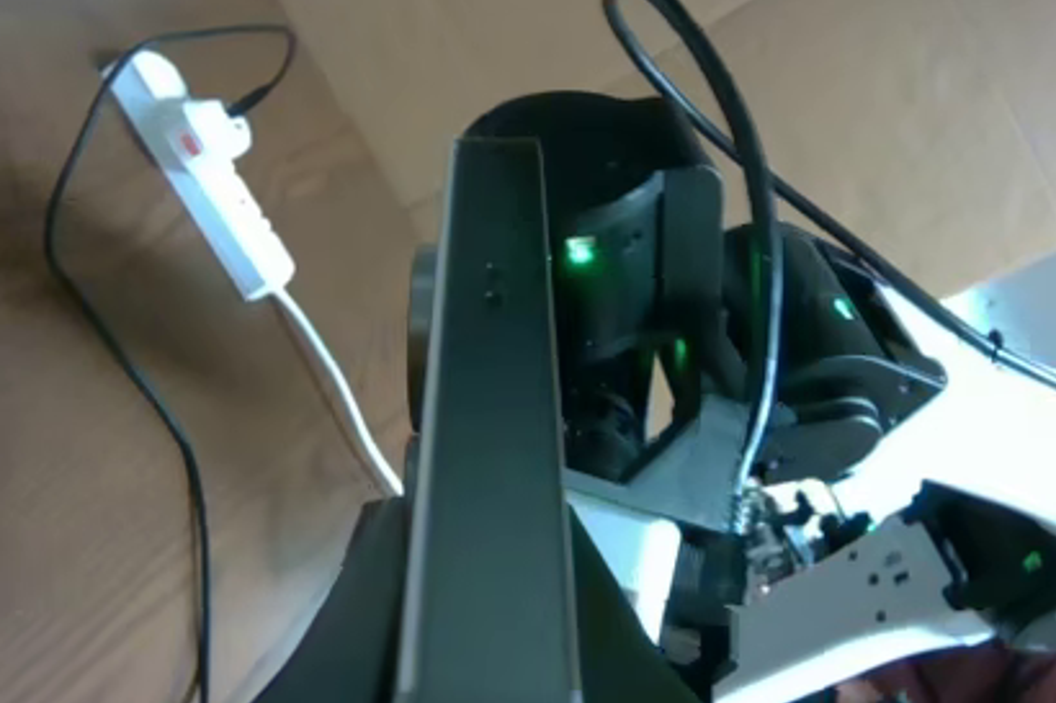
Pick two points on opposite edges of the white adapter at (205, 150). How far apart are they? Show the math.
True size: about 20.4 cm
Edge pixels: (141, 52), (289, 278)
Apparent size = sqrt((289 - 141)^2 + (278 - 52)^2) = 270 px
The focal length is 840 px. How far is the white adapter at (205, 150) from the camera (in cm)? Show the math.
Depth = focal length * true size / apparent size = 840 * 20.4 / 270 = 63.5 cm
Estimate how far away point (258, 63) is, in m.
0.887
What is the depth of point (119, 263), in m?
0.538
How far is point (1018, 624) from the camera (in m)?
0.384
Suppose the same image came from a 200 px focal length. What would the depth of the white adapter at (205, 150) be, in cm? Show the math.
Depth = focal length * true size / apparent size = 200 * 20.4 / 270 = 15.1 cm
